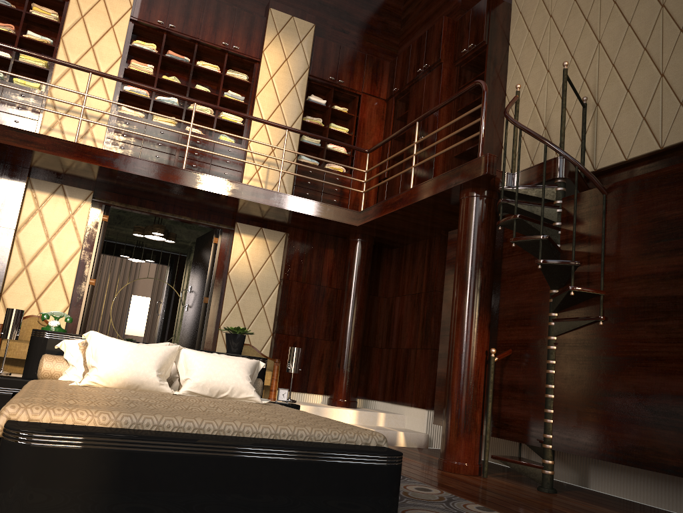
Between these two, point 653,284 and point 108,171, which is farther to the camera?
point 108,171

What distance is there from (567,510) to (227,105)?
5.62 m

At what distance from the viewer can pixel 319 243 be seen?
690 centimetres

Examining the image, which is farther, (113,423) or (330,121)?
(330,121)

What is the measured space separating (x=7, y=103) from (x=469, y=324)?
4.93m

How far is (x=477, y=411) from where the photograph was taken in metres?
4.43

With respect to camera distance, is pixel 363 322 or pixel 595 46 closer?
pixel 595 46

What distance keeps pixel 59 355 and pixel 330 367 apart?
3.60 meters

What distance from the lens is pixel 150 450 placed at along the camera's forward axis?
1.86 m

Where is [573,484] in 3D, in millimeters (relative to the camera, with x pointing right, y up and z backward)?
(1772, -1737, -4510)

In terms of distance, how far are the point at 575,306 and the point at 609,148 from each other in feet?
4.97

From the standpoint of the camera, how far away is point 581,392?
12.7ft

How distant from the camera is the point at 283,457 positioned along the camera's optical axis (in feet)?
6.68

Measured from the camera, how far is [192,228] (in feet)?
25.9

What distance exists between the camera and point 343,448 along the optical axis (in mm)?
2222

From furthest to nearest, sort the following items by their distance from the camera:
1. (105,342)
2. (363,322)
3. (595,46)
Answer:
1. (363,322)
2. (595,46)
3. (105,342)

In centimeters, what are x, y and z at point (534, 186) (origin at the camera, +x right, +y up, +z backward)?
(146, 53, -447)

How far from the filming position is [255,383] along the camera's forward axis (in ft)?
13.1

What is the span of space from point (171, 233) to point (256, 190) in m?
1.76

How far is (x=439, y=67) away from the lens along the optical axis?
6.69 meters

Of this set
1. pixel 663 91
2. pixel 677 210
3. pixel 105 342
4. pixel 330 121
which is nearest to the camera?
pixel 105 342

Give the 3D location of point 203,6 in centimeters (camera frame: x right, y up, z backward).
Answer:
(-160, 290, -686)

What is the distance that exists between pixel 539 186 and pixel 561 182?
16cm
